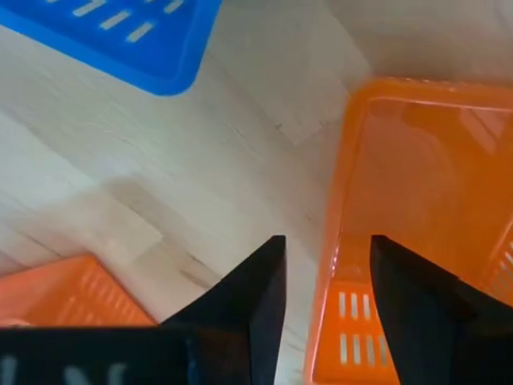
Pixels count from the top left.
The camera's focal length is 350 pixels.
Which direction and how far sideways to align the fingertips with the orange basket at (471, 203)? Right: 72 millimetres
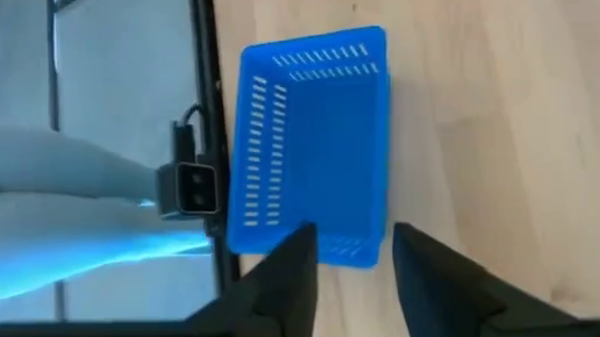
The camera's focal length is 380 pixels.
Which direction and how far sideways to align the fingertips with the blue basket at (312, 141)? Left: 22 millimetres
